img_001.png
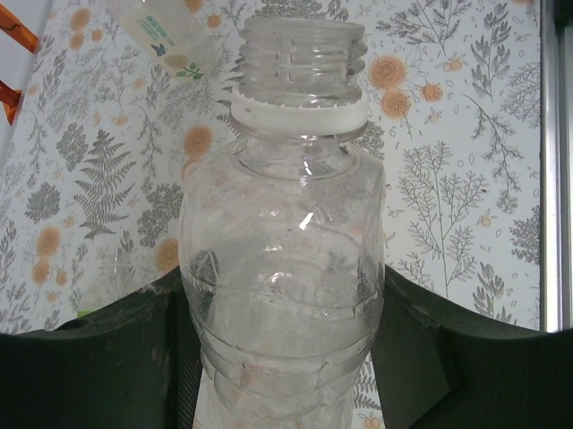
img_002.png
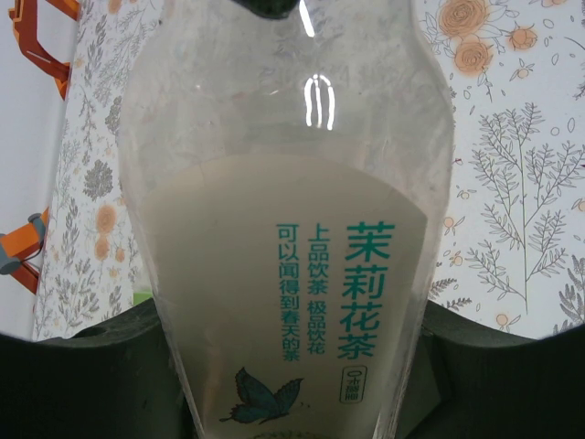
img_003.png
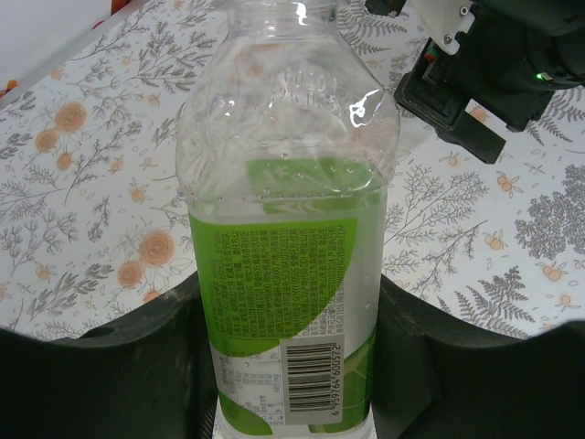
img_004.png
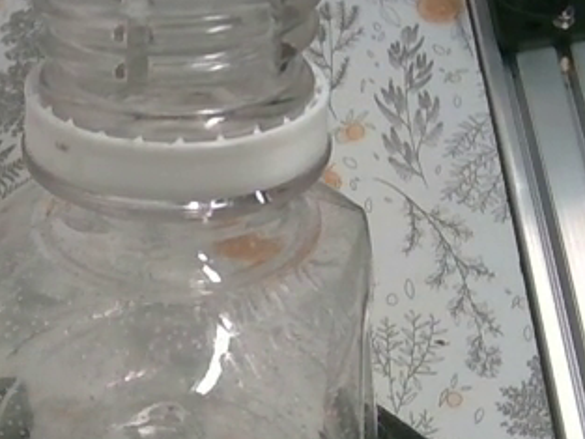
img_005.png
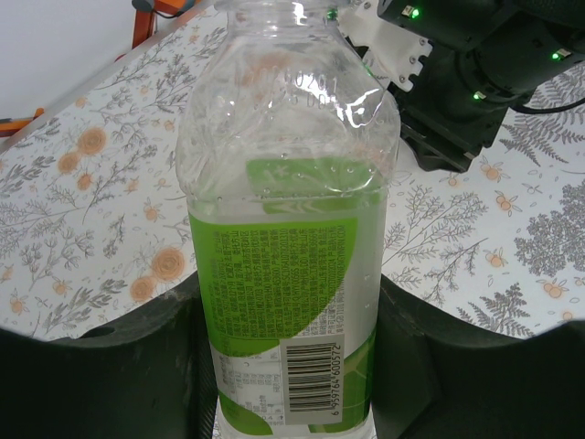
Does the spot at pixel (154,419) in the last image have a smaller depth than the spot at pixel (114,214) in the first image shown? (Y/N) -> Y
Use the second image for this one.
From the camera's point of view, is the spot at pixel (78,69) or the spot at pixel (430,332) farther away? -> The spot at pixel (78,69)
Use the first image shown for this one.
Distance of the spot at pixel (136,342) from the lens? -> Roughly 7.4 centimeters
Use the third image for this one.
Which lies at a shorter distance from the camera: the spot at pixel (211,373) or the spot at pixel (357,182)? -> The spot at pixel (357,182)
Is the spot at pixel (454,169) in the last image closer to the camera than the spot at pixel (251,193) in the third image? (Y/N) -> N
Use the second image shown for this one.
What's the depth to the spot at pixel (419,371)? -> Roughly 7.6 centimeters
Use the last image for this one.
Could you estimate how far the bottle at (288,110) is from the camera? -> Roughly 7.9 centimeters
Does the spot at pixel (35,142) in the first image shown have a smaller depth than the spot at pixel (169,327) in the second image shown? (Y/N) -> N
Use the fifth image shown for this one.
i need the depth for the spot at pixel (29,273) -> Roughly 43.7 centimeters
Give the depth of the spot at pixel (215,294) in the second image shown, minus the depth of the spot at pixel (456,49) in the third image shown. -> -17.1 centimeters
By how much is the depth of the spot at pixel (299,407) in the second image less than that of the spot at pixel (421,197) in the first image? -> 27.6 centimeters
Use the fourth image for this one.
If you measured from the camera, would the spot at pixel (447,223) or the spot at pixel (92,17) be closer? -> The spot at pixel (92,17)
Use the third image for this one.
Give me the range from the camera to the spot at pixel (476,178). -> Roughly 36.9 centimeters
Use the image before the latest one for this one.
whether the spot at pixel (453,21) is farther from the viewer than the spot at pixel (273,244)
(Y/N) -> Y
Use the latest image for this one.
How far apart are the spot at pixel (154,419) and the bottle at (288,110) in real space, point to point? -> Roughly 6.9 centimeters
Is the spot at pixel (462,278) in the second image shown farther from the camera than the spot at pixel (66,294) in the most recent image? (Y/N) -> N
